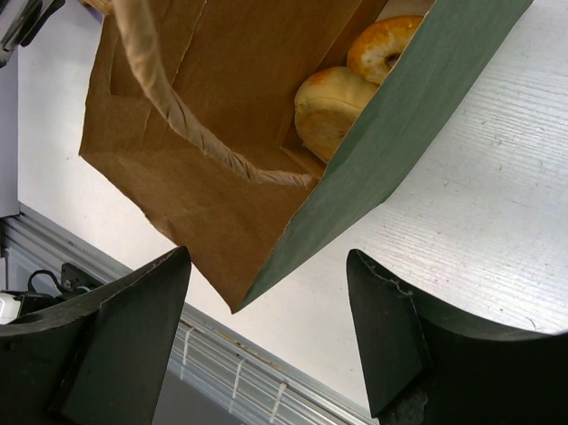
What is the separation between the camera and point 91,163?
0.167 meters

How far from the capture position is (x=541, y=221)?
0.313 metres

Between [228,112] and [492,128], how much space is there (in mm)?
236

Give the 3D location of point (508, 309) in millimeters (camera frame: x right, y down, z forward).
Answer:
(215, 93, 337)

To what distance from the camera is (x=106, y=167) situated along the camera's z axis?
17.3 centimetres

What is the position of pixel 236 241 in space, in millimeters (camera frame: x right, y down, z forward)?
(-24, 15, 178)

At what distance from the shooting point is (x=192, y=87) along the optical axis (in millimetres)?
210

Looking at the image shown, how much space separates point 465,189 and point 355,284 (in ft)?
0.834

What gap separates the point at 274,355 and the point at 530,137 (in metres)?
0.385

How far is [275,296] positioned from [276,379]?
12.2 cm

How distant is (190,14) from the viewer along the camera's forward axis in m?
0.175

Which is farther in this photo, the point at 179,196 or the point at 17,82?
the point at 17,82

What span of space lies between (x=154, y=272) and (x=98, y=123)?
98 mm

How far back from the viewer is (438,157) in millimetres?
343

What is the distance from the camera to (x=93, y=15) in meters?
0.526

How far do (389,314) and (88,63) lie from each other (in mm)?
623

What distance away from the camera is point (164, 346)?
12.0 centimetres

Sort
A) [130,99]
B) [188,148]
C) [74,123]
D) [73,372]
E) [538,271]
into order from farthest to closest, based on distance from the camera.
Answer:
[74,123]
[538,271]
[188,148]
[130,99]
[73,372]

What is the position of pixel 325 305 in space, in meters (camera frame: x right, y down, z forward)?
(0.050, 0.113, 0.429)

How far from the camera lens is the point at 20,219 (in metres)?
0.740

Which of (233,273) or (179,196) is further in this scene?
(179,196)

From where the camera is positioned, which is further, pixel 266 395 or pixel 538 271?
pixel 266 395

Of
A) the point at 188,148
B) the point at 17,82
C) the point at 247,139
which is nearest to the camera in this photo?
the point at 188,148
